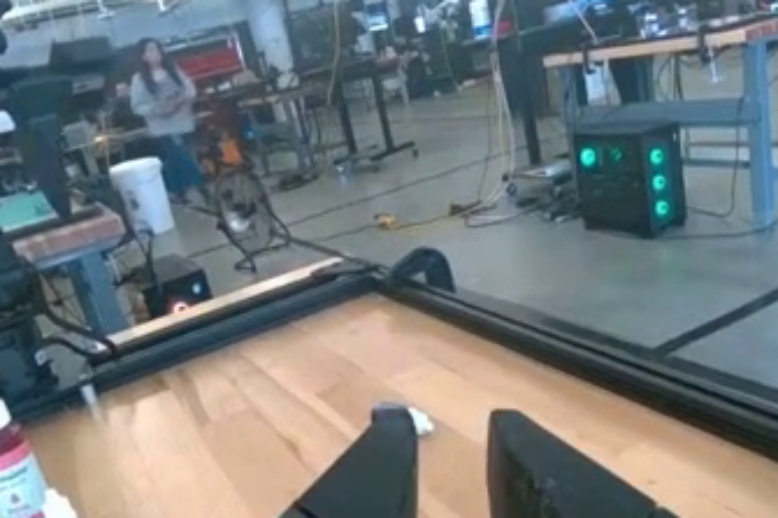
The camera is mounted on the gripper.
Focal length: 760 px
What's the planar correction from the current tool axis to the bottle near <5, 465>? Report lengths in inches. -> 9.8 in left, 7.4 in down
How far forward must the end effector still travel before its fingertips come level with the bottle near <5, 465>? Report lengths in inches. -> 12.3 in
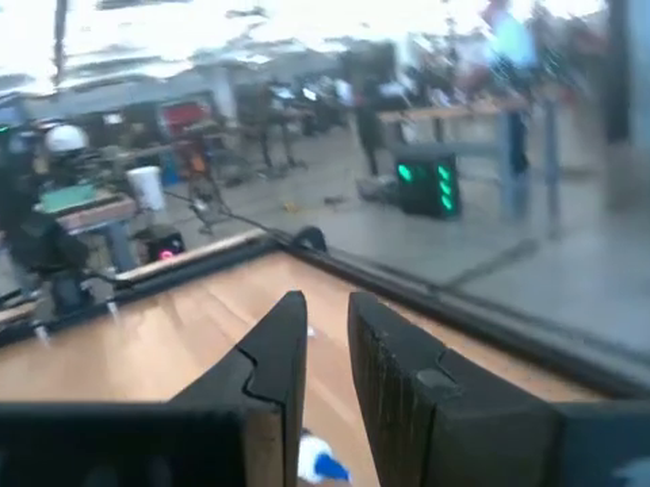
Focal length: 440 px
How far forward must the end effector still travel before its fingertips come level with the bottle near <320, 467>? Report lengths in inches. -> 5.1 in
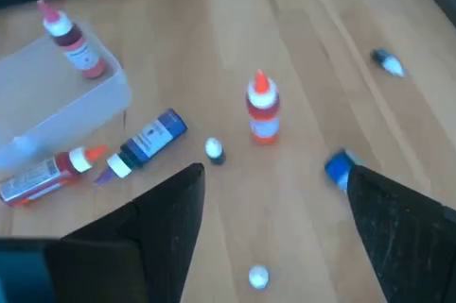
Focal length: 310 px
How far forward must the end effector still travel before its fingertips come level with the blue-purple bottle near <166, 128>? Report lengths in inches. -> 9.5 in
